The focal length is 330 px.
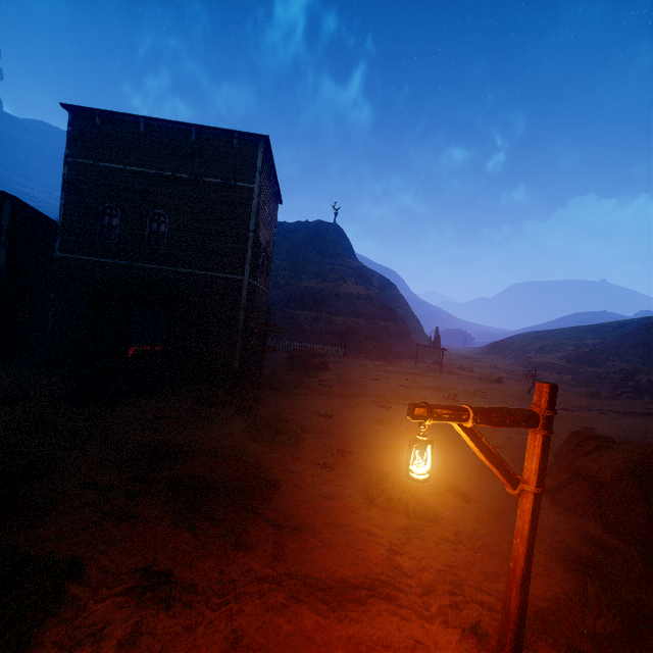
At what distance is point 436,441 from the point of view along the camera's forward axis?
11.3 m

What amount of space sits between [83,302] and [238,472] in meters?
11.4

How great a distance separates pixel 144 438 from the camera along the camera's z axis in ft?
28.3

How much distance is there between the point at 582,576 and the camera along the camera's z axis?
548 cm

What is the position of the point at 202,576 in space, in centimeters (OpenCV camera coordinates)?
(-173, 350, 456)

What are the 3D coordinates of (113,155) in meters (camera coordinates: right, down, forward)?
(-9.00, -7.23, 13.81)

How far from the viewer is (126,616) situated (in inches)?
153

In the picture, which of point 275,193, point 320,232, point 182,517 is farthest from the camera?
point 320,232

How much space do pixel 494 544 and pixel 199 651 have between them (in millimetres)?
5201

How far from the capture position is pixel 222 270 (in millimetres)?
14266

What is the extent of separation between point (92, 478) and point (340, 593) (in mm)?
5292

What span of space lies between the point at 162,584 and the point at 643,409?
2554 centimetres

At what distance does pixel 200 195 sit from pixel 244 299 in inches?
191

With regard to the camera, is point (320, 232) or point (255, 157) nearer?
point (255, 157)

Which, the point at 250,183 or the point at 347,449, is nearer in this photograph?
the point at 347,449

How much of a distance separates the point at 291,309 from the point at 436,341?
17.6 meters

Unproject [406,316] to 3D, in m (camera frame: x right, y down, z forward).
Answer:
(13.91, -1.68, 56.72)

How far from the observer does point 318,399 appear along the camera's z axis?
47.9 feet

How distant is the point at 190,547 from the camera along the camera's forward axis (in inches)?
200

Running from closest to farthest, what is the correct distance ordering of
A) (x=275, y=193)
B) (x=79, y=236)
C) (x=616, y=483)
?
1. (x=616, y=483)
2. (x=79, y=236)
3. (x=275, y=193)

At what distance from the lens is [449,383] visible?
2403 cm

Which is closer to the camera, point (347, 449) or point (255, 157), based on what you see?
point (347, 449)

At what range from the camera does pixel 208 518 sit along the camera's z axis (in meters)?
5.82
